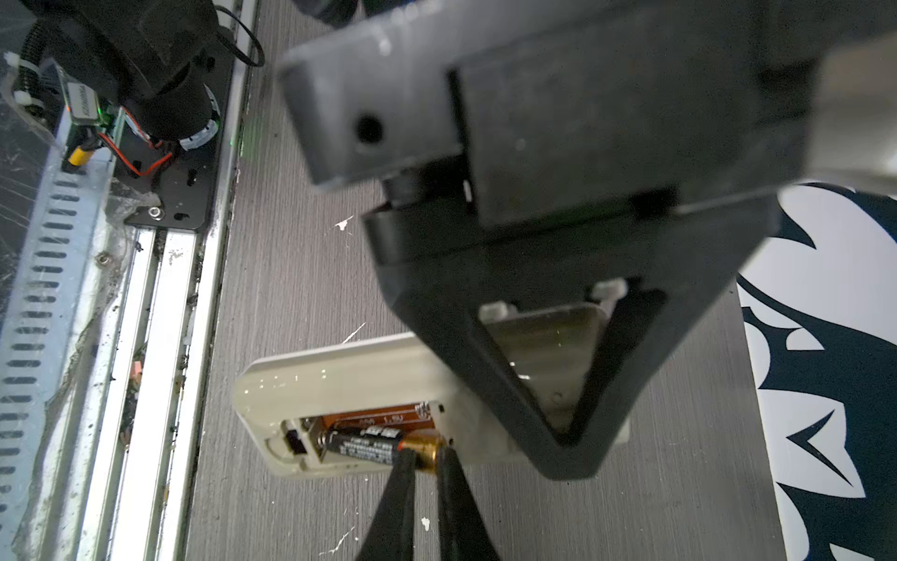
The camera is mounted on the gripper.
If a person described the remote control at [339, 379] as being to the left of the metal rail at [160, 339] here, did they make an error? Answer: yes
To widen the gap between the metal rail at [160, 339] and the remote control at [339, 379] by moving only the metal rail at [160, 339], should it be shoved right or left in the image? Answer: left
